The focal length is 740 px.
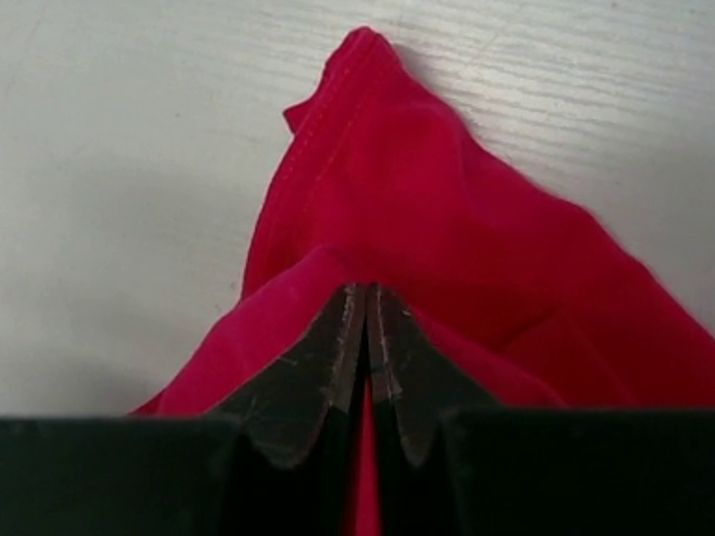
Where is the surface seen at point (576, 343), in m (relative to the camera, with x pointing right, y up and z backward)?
(0.055, -0.019, -0.186)

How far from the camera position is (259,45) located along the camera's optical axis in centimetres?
21.4

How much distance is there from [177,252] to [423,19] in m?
0.104

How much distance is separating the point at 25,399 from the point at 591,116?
0.207 metres

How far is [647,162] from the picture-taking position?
185 mm

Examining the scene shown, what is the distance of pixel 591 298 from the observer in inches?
7.32

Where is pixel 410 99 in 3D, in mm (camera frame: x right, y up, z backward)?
(14, 44, -189)

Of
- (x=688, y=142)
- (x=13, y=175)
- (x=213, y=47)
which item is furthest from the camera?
(x=13, y=175)

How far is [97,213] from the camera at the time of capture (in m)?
0.240

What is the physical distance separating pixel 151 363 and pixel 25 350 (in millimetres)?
51

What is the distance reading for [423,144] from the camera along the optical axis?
18.7 cm

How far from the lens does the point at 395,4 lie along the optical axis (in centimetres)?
20.0

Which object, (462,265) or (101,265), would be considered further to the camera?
(101,265)

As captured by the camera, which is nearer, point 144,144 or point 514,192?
point 514,192

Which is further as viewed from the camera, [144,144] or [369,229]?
[144,144]

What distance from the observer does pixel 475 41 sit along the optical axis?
0.194 metres

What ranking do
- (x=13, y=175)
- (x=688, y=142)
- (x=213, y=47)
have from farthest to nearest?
1. (x=13, y=175)
2. (x=213, y=47)
3. (x=688, y=142)

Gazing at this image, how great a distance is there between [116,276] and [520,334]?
13.1 centimetres

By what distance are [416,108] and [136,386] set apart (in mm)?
130

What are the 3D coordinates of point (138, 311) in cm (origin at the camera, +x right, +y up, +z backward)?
(-7.0, -1.4, -23.9)

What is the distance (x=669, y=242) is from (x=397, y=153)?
73 millimetres

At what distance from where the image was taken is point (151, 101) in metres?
0.228

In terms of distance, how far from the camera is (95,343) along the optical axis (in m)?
0.246
